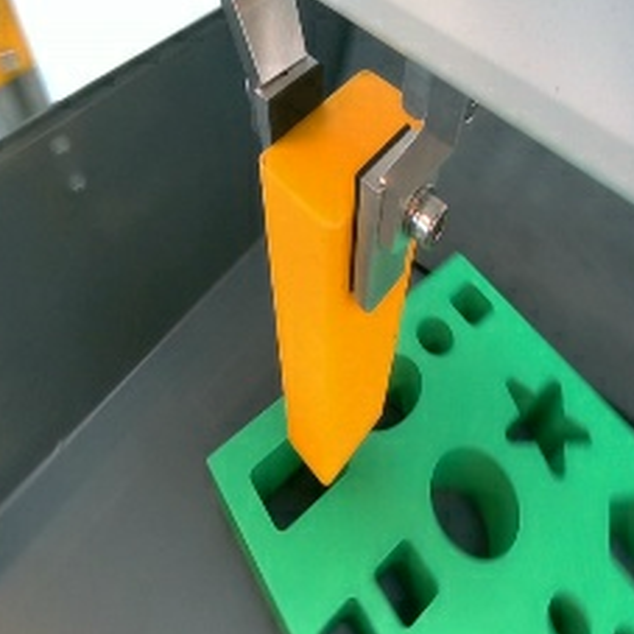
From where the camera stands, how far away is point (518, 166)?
0.36m

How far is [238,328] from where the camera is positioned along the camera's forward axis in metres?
0.37

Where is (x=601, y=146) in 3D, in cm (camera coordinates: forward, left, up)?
(7.0, -4.5, 2.0)

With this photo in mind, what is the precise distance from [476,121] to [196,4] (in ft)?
0.80

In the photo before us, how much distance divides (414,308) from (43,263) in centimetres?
25.1

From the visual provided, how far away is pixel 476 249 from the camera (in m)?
0.38

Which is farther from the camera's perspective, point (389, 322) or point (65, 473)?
point (65, 473)

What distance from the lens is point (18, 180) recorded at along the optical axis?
9.82 inches

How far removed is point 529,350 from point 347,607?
18.2cm

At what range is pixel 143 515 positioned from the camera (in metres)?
0.29

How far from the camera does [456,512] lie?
0.984 ft

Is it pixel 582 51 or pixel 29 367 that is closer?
pixel 582 51

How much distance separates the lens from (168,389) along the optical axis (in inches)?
13.21

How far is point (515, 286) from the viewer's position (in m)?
0.37

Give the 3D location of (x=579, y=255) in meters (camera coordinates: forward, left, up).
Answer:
(0.346, -0.207, 0.036)

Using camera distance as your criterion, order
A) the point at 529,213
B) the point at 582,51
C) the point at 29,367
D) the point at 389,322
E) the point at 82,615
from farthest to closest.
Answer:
the point at 529,213 > the point at 29,367 > the point at 82,615 > the point at 389,322 > the point at 582,51

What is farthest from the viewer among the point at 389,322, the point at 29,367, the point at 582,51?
the point at 29,367

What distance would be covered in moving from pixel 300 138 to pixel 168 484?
9.27 inches

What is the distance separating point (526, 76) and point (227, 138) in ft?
1.02

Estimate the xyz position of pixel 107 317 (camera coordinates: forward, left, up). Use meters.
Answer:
(0.314, 0.153, 0.000)

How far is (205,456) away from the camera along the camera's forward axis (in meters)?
0.31

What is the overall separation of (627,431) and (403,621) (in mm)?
171

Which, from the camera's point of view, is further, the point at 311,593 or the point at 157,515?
the point at 157,515
